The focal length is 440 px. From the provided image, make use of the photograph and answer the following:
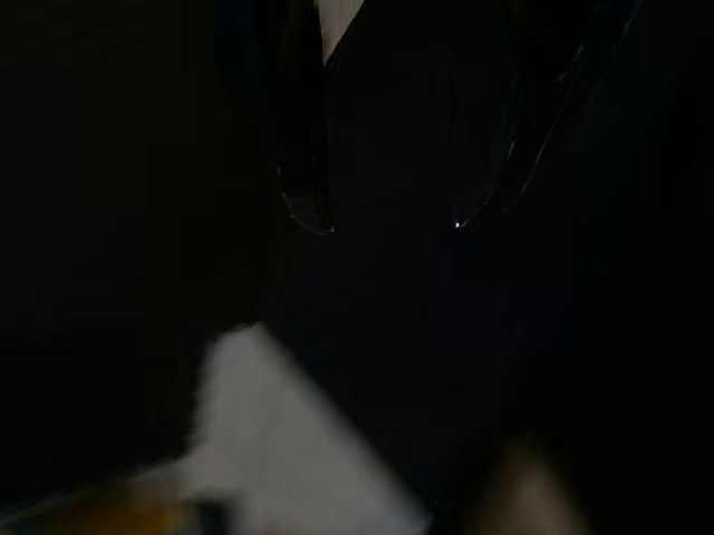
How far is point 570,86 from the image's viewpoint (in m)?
0.067

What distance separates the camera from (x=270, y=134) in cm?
7.5

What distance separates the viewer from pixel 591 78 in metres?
0.066

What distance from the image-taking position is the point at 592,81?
0.219 ft

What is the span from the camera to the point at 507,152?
3.14 inches

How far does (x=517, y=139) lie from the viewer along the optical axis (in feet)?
0.249
